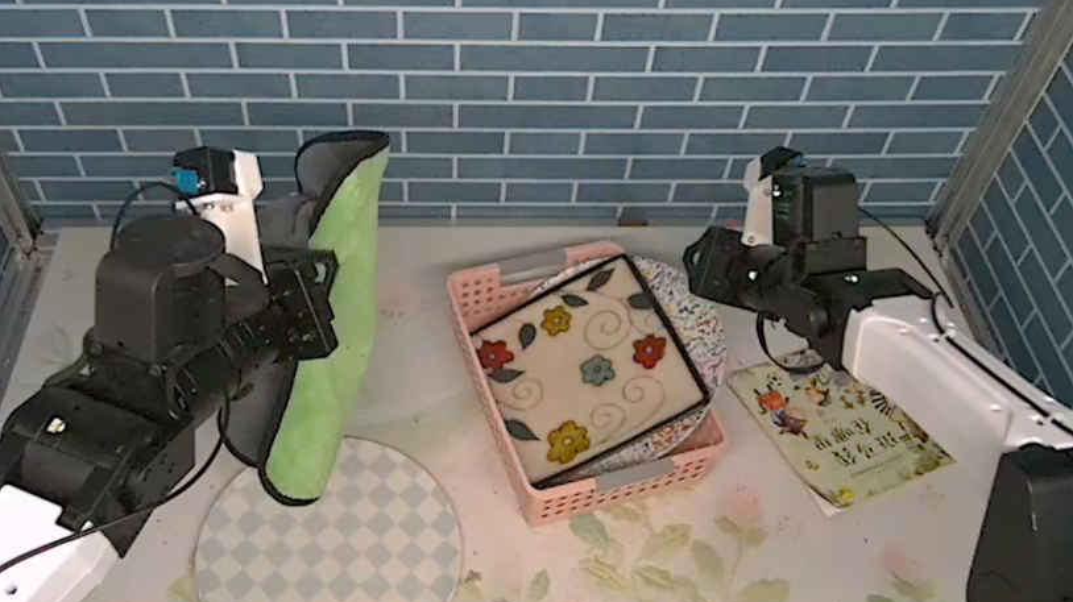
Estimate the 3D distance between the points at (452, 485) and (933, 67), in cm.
72.3
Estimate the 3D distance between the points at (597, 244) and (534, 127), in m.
0.168
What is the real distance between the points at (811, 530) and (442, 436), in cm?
38.5
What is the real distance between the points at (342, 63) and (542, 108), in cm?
23.4
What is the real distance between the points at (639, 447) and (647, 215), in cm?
42.0
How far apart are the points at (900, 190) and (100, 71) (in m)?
0.984
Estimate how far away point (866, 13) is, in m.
1.037
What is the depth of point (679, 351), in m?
0.986
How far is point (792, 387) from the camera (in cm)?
106.9
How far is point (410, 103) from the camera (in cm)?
113.5
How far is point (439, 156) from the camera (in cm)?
118.0
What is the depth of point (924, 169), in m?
1.218
